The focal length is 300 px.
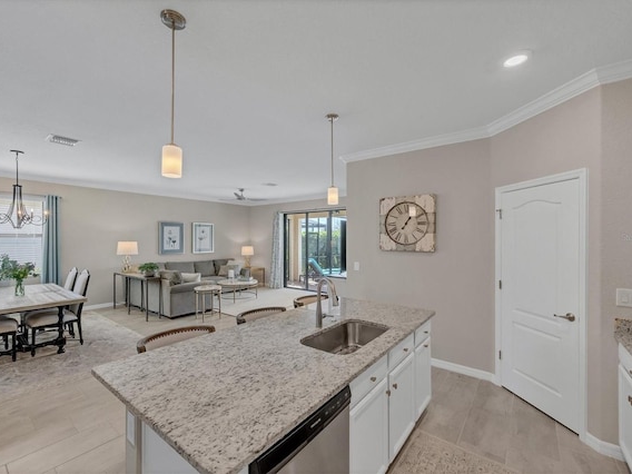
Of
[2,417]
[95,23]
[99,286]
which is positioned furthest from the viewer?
[99,286]

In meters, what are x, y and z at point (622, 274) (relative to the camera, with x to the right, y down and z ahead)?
(2.08, 0.25, 2.11)

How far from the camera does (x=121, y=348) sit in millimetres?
3961

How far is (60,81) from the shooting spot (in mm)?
2151

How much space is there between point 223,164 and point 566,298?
14.5 feet

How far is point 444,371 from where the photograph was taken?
11.2 ft

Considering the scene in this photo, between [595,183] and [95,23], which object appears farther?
[595,183]

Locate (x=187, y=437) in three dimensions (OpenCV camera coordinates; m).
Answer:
(-0.40, 0.63, 0.92)

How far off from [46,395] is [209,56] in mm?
3393

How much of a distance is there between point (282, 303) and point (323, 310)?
4701 millimetres

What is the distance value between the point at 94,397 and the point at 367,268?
324 centimetres

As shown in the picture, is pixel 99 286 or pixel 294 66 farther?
pixel 99 286

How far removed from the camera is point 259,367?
144 centimetres

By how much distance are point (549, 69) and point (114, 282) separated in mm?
7701

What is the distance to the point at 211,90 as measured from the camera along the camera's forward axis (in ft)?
7.69

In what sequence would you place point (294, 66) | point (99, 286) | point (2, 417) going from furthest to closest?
point (99, 286) → point (2, 417) → point (294, 66)

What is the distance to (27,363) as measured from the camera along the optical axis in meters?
3.44

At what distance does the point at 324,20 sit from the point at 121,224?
22.2 ft

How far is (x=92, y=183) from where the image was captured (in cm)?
598

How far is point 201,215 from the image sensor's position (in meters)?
8.39

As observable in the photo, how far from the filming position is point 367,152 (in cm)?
395

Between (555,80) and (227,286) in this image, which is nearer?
(555,80)

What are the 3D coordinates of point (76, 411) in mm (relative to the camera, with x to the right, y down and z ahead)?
(-2105, 1526, 2528)
